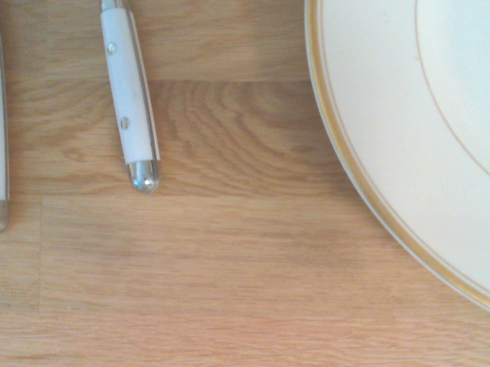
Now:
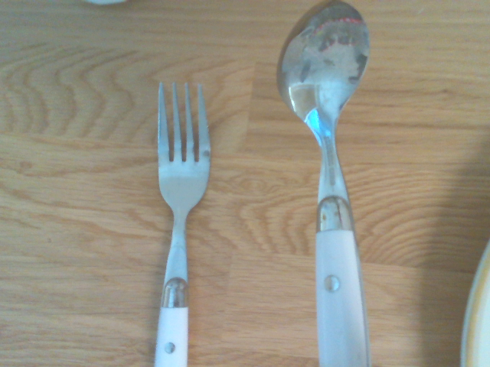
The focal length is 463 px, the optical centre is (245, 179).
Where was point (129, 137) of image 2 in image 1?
out of view
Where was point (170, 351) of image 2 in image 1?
out of view
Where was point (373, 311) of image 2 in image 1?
[214, 24]
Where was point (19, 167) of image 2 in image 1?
out of view
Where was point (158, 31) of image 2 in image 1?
out of view
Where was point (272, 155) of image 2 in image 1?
out of view
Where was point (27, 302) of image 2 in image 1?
out of view
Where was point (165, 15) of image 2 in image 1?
out of view
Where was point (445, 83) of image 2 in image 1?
out of view
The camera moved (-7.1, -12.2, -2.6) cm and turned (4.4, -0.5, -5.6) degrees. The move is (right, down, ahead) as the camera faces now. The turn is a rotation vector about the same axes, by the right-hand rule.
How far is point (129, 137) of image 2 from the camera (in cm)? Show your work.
In image 1: out of view, so can't triangulate
Depth by eye ≈ 25.3 cm
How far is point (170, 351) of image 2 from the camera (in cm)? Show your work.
In image 1: out of view, so can't triangulate
Depth by eye ≈ 22.5 cm
